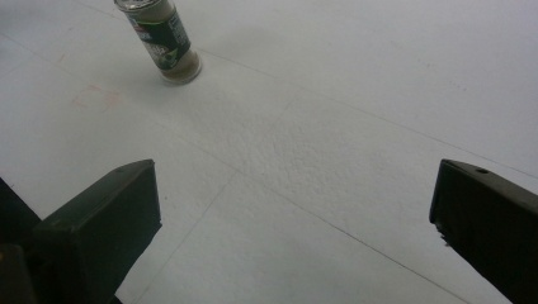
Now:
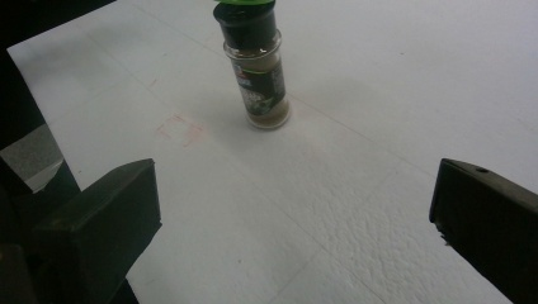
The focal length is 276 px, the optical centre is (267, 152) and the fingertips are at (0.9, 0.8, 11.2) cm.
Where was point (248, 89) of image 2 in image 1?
[150, 43]
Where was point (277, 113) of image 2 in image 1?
[186, 65]
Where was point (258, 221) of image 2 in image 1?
[179, 162]
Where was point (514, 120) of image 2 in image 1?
[389, 43]
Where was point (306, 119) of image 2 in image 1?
[216, 68]
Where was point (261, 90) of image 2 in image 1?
[163, 41]
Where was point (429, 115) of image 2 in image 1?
[323, 48]
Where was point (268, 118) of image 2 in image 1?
[179, 71]
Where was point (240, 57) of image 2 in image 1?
[132, 9]
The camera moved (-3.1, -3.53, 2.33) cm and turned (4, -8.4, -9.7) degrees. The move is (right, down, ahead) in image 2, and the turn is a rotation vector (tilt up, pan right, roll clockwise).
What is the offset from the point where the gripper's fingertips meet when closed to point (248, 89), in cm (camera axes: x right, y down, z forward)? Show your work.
Same point in image 1: (150, 43)
Lens distortion: small
Corrected for the turn = (150, 43) rotated by (-4, 8.4, 9.7) degrees = (214, 55)
Shift in x = 214 − 248 = -34 px
Pixels from centre = 214 − 267 = -53 px
Depth = (focal length × move right − pixels from centre × move ahead) / shift = (276 × (-3.1) − (-53) × 2.33) / (-34) = (-855.6 − (-123.49)) / (-34) = -732.11 / (-34) = 21.5 cm
Right of the camera = (x − centre x) × depth / focal length = (248 − 267) × 21.5 / 276 = -1.5 cm
Down from the camera = (y − centre y) × depth / focal length = (89 − 152) × 21.5 / 276 = -4.9 cm
From the fingertips = (right, down, depth) − fingertips = (-1.5, -4.9, 21.5) − (0.9, 0.8, 11.2) = (-2.4, -5.7, 10.3) cm
If I closed now, would that point be between the fingertips? no
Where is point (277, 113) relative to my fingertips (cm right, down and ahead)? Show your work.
Same point in image 1: (186, 65)
Lens distortion: small
Corrected for the turn = (186, 65) rotated by (-4, 8.4, 9.7) degrees = (243, 79)
Shift in x = 243 − 277 = -34 px
Pixels from centre = 243 − 267 = -24 px
Depth = (focal length × move right − pixels from centre × move ahead) / shift = (276 × (-3.1) − (-24) × 2.33) / (-34) = (-855.6 − (-55.92)) / (-34) = -799.68 / (-34) = 23.5 cm
Right of the camera = (x − centre x) × depth / focal length = (277 − 267) × 23.5 / 276 = 0.9 cm
Down from the camera = (y − centre y) × depth / focal length = (113 − 152) × 23.5 / 276 = -3.3 cm
From the fingertips = (right, down, depth) − fingertips = (0.9, -3.3, 23.5) − (0.9, 0.8, 11.2) = (0.0, -4.1, 12.3) cm
If I closed now, would that point be between the fingertips? no
